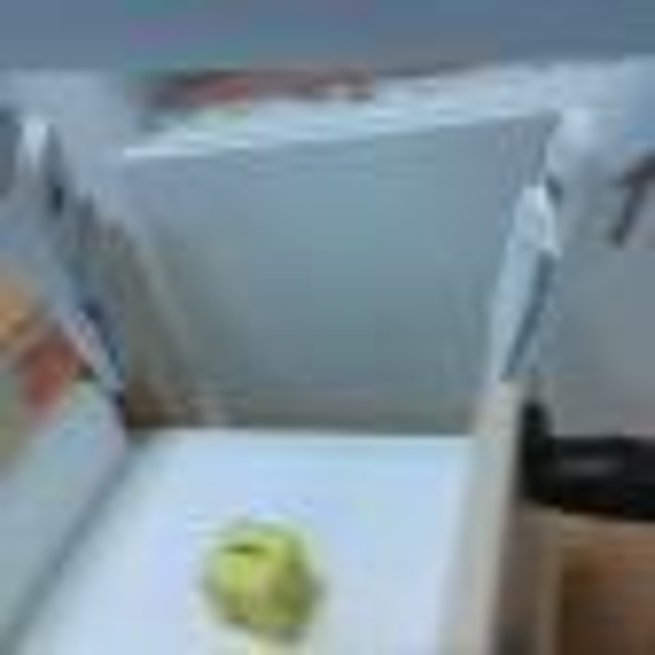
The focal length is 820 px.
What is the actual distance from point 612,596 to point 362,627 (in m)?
0.19

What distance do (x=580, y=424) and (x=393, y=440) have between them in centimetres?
17.3

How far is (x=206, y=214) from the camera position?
513mm

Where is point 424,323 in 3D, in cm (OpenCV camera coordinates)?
(5.7, -0.3, 52.0)

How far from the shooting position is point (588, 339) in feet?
1.66

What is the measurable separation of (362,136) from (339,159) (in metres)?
0.02

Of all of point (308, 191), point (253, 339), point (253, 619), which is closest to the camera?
point (253, 619)

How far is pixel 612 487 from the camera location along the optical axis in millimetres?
329

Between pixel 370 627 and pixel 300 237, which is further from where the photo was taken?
pixel 300 237

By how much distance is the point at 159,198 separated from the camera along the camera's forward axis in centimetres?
51.4

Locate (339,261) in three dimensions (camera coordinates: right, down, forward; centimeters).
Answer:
(0.2, -4.2, 50.9)

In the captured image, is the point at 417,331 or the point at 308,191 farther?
the point at 417,331

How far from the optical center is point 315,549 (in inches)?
15.10

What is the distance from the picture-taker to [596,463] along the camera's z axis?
0.33 metres

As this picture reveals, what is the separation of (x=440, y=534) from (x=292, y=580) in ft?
0.25

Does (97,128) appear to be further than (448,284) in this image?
Yes

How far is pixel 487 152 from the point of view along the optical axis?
44.5 cm

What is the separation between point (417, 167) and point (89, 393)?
0.707 feet

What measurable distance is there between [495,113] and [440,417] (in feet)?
0.71

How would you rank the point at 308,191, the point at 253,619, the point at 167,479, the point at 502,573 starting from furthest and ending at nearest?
1. the point at 308,191
2. the point at 167,479
3. the point at 253,619
4. the point at 502,573

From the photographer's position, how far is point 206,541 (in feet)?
1.32

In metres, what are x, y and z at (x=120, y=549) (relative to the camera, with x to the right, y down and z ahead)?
(-0.106, 0.110, 0.410)

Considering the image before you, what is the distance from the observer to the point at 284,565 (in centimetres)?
33.4
